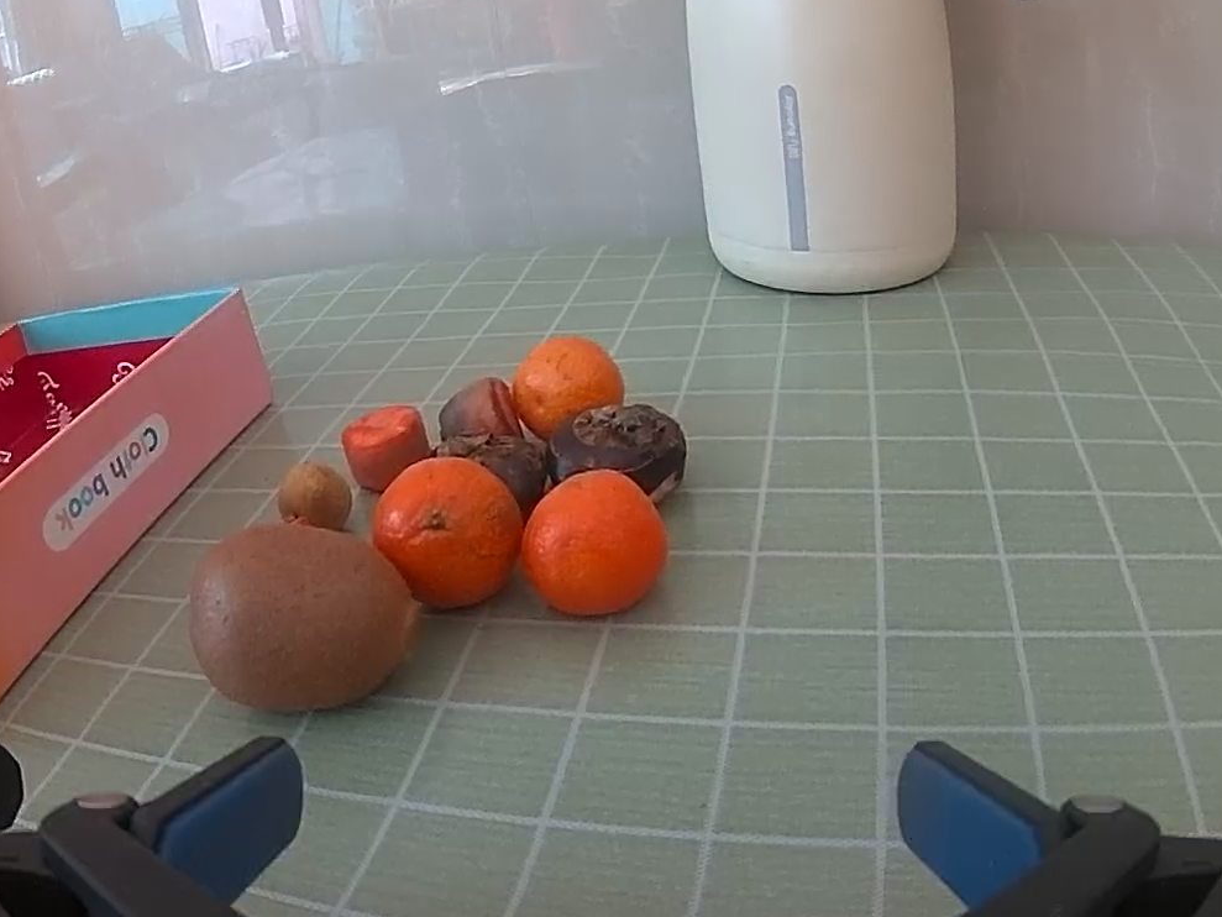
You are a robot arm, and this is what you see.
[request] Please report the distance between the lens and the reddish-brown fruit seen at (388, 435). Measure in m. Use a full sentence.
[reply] From the viewpoint of this photo, the reddish-brown fruit seen at (388, 435) is 0.324 metres away.
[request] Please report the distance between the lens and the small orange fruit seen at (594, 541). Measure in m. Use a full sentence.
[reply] From the viewpoint of this photo, the small orange fruit seen at (594, 541) is 0.242 metres away.
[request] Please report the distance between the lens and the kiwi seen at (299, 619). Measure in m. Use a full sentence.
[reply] From the viewpoint of this photo, the kiwi seen at (299, 619) is 0.221 metres away.
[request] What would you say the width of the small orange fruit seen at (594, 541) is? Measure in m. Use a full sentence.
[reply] The small orange fruit seen at (594, 541) measures 0.039 metres across.
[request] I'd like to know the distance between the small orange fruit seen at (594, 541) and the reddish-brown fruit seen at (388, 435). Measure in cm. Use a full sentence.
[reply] The distance of the small orange fruit seen at (594, 541) from the reddish-brown fruit seen at (388, 435) is about 11.7 centimetres.
